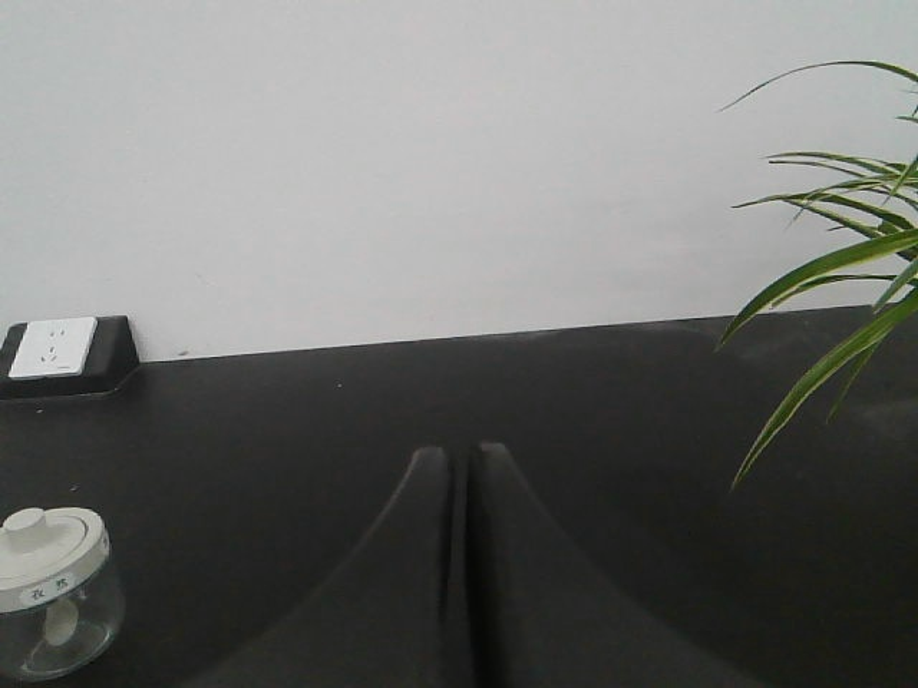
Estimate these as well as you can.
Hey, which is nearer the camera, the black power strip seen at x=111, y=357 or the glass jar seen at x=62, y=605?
the glass jar
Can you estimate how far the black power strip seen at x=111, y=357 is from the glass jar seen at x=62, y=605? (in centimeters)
~49 cm
